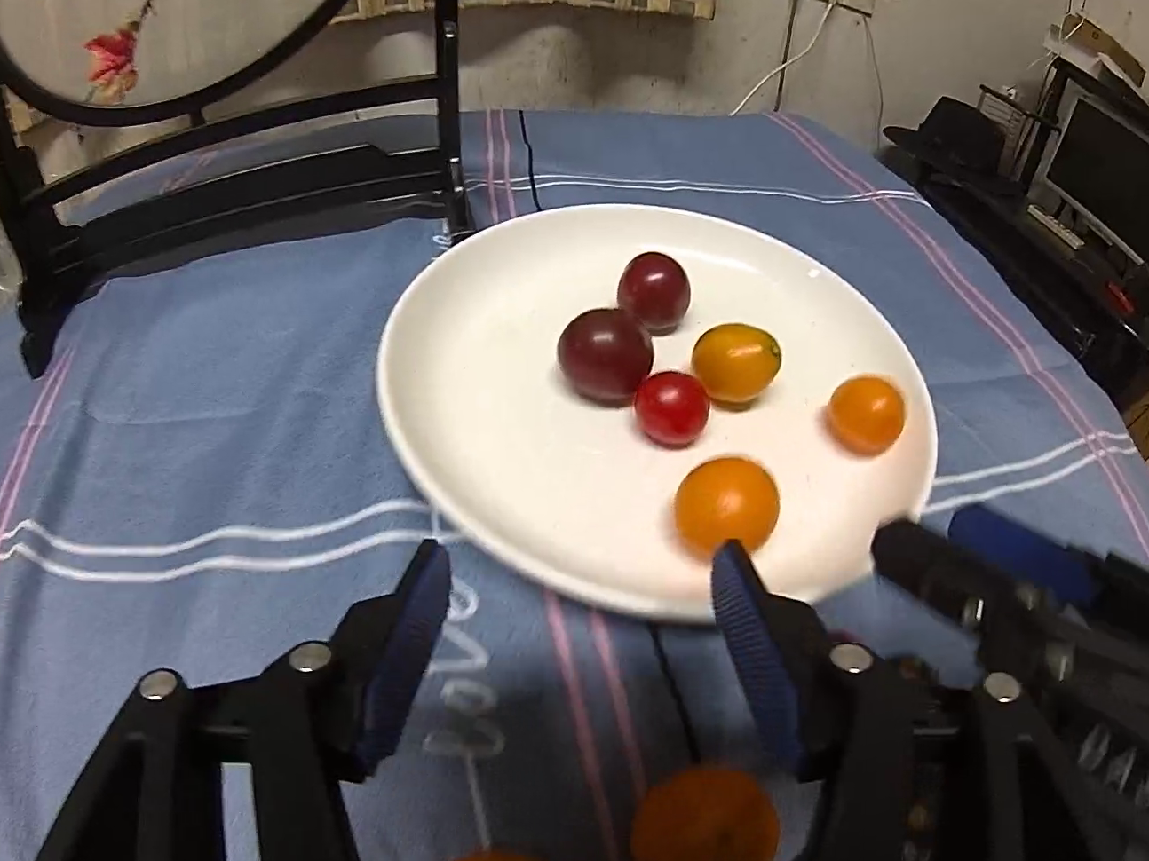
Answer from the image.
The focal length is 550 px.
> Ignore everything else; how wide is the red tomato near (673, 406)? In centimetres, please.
approximately 3.0 cm
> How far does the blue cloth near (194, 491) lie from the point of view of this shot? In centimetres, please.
approximately 19.9 cm
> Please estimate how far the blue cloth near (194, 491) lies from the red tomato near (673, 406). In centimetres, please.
approximately 21.3 cm
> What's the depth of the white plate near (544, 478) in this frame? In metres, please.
approximately 0.216 m
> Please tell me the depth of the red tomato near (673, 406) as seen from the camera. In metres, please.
approximately 0.214 m
